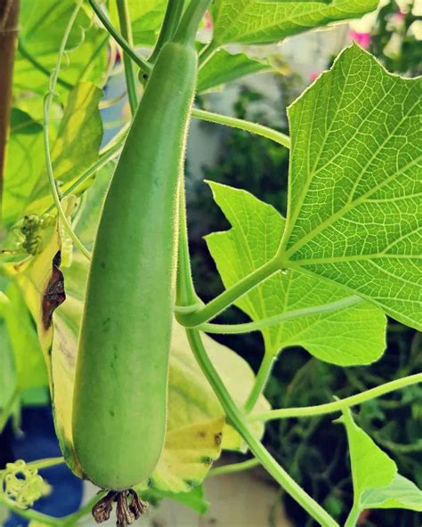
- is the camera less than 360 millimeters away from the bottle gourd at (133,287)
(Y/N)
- N
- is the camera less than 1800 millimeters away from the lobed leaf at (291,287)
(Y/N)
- Y
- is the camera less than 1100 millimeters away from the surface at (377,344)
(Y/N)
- Y
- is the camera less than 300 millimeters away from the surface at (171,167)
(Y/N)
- N
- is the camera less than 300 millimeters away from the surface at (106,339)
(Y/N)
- N
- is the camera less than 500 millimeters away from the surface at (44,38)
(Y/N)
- N
